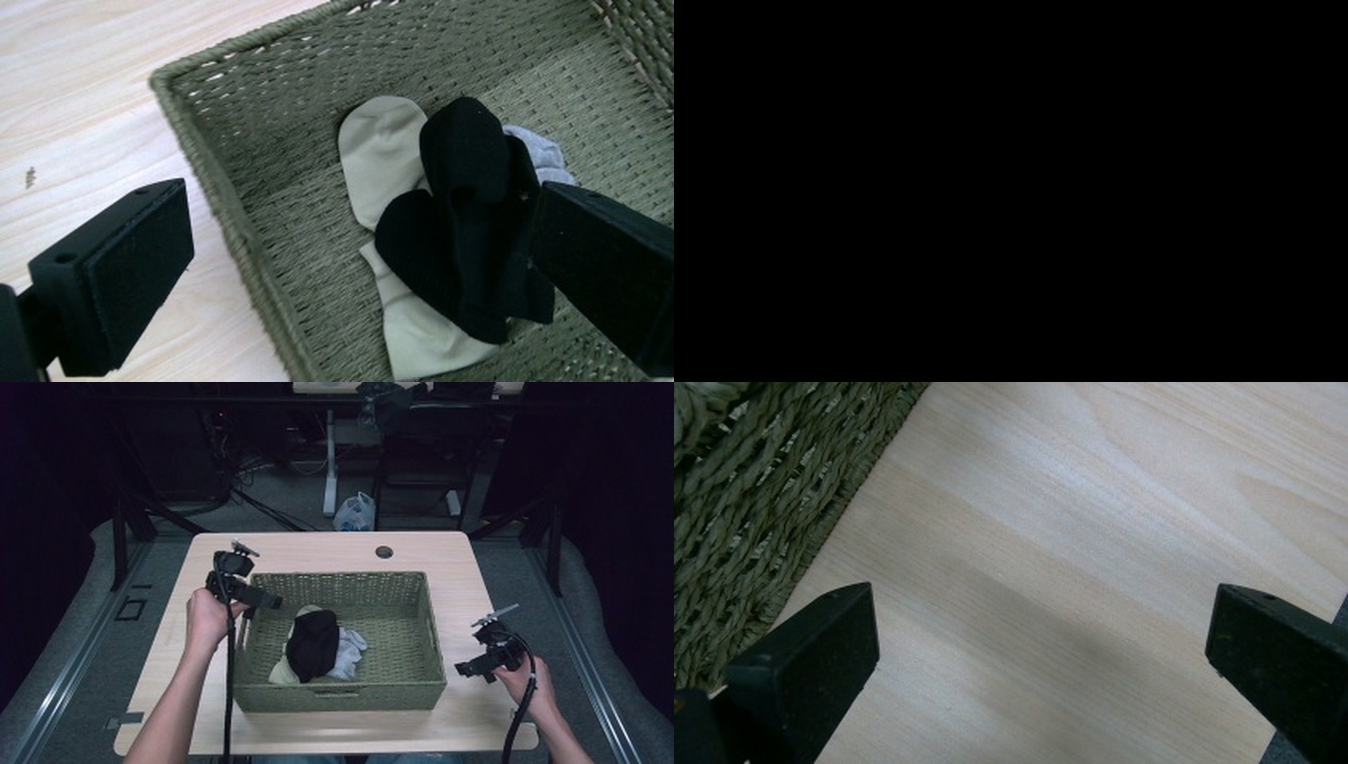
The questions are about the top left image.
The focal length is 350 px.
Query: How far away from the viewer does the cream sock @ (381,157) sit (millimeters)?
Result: Roughly 270 mm.
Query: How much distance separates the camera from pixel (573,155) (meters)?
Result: Roughly 0.297 m.
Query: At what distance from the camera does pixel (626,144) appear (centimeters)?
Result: Roughly 30.4 cm.
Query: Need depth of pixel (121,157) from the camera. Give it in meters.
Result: Roughly 0.262 m.
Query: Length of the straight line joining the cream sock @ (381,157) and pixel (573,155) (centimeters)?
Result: Roughly 17.1 cm.
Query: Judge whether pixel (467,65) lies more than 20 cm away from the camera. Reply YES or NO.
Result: YES.
